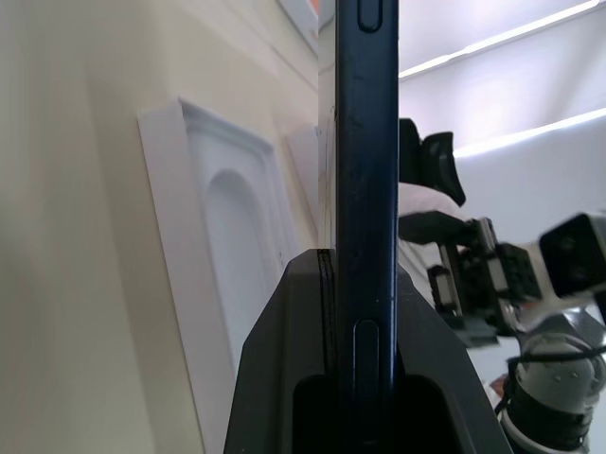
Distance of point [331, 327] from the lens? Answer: 7 centimeters
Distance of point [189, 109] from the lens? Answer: 18 centimeters
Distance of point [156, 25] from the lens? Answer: 18 centimeters
